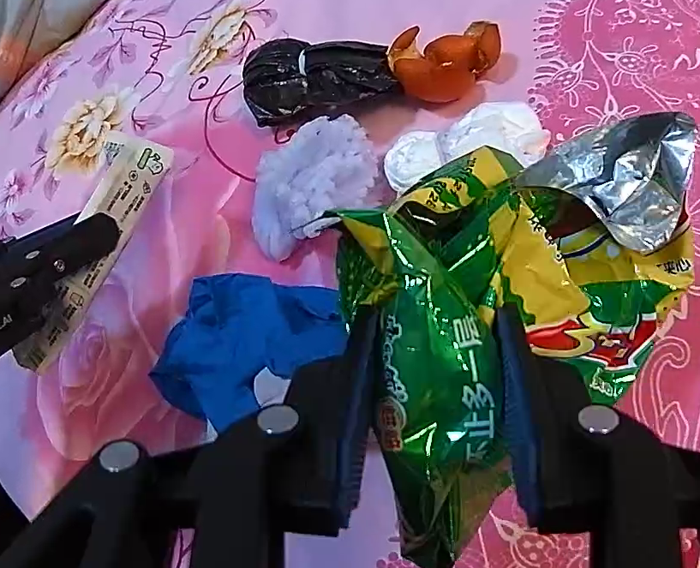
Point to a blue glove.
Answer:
(238,341)

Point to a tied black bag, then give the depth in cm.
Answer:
(307, 80), 30.9 cm

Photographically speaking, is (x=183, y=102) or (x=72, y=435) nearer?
(x=72, y=435)

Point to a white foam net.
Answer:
[311, 178]

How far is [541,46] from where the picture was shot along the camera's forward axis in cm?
27.7

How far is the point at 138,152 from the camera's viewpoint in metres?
0.25

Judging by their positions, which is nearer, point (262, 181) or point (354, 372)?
point (354, 372)

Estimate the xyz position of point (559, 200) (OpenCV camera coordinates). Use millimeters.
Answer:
(51, -20, 121)

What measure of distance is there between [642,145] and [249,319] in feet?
0.56

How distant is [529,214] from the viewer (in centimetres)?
12.0

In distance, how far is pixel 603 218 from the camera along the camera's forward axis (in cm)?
11.4

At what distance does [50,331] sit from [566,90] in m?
0.30

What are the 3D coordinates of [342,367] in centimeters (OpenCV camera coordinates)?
(-0.2, 1.6, 10.1)

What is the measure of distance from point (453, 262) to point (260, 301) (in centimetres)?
13.0

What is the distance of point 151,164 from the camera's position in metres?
0.26

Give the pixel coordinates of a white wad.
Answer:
(478, 140)

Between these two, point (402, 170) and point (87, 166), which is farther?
point (87, 166)

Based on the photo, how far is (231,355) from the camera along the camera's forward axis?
226 millimetres

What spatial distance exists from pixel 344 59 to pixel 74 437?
0.937 ft

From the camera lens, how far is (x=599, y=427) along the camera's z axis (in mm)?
77

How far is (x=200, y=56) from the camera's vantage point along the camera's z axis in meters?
0.42
